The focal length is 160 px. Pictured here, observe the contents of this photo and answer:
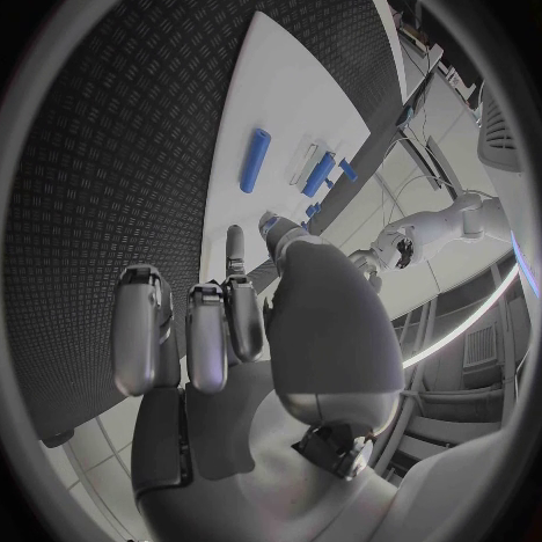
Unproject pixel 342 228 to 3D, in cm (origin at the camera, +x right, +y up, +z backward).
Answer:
(75.7, 35.8, -154.0)

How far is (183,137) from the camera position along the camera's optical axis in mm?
77

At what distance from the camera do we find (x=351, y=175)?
26.6 centimetres

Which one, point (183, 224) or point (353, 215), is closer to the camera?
point (183, 224)

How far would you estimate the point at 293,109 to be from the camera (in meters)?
0.113

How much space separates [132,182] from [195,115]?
0.172 ft

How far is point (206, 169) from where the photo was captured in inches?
4.33

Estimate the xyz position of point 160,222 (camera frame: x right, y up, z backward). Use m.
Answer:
(-0.094, 0.033, -0.110)

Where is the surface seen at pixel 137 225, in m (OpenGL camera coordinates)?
(-0.103, 0.028, -0.092)

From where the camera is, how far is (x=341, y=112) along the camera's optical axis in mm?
156

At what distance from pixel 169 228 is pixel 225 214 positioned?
0.208 feet

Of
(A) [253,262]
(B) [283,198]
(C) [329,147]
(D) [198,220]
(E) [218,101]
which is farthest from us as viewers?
(A) [253,262]

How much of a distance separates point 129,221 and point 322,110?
0.675ft

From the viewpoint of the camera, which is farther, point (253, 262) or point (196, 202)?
point (253, 262)

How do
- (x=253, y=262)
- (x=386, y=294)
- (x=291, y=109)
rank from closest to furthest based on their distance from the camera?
(x=291, y=109) → (x=253, y=262) → (x=386, y=294)

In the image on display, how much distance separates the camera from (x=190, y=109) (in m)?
0.066

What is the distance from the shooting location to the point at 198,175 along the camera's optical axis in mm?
108

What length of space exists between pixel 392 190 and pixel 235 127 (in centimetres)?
158.5

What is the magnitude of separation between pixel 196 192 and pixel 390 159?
5.153 ft

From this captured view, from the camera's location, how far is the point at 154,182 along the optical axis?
83 millimetres

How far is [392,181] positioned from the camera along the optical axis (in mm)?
1064

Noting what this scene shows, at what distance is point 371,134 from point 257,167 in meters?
0.393
